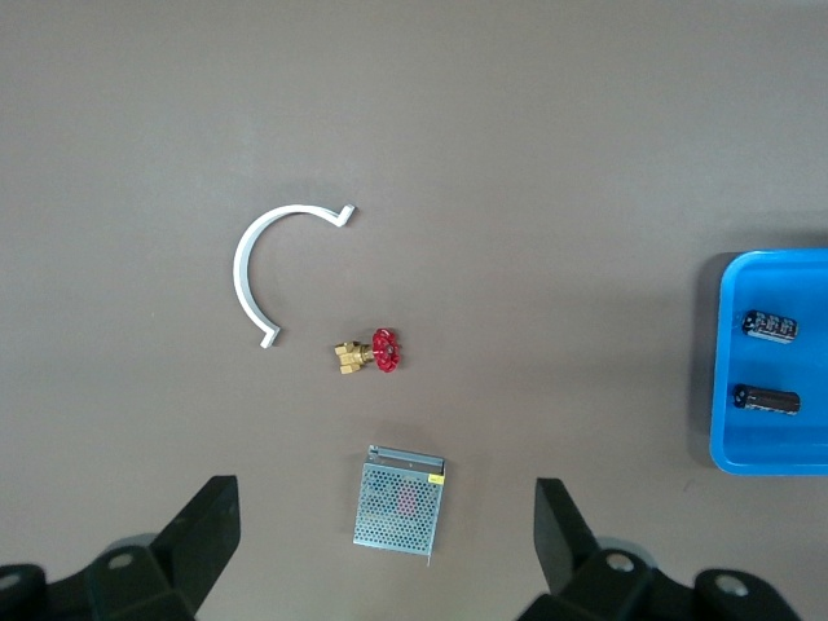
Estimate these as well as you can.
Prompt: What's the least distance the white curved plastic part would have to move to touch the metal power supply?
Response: 17.8 cm

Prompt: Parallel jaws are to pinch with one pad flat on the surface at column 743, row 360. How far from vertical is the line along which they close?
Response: 0°

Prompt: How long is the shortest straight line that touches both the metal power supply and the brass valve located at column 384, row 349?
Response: 10.2 cm

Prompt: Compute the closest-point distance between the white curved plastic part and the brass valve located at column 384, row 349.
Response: 7.0 cm

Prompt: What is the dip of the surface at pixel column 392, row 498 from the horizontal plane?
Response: 2°

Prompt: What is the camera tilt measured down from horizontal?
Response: 81°

